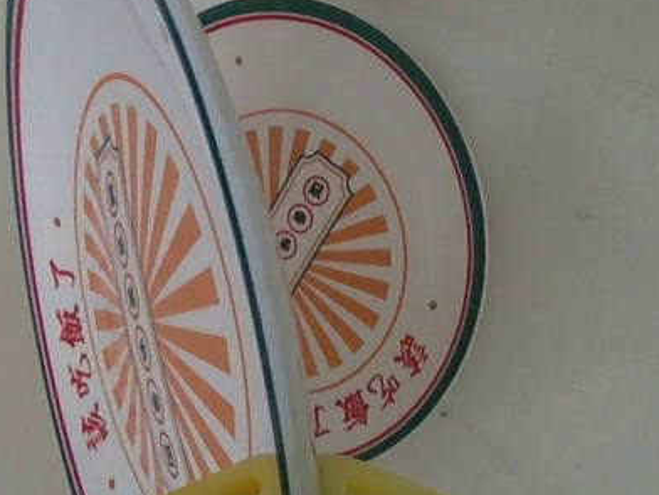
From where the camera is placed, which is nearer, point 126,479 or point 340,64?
point 126,479

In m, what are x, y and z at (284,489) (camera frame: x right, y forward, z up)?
(-0.005, 0.072, -0.026)

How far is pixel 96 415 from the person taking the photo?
192 mm

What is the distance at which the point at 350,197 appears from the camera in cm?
24.1

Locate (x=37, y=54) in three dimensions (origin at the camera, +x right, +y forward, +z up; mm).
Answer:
(-74, 165, 49)

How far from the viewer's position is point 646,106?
19.7 cm

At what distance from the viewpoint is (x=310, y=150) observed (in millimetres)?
246

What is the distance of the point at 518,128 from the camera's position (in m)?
0.217

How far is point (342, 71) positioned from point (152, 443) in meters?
0.141

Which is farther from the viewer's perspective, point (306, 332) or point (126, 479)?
point (306, 332)

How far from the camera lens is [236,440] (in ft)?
0.424

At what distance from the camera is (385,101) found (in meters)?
0.230

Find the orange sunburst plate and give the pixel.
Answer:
[145,292]

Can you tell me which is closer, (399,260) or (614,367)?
(614,367)

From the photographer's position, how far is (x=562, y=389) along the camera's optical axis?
0.711 feet

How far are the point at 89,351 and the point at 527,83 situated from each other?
158 millimetres

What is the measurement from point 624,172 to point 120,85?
14.8cm

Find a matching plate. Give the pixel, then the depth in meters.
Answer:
(370, 308), 0.242 meters

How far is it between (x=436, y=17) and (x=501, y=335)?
11.0 cm
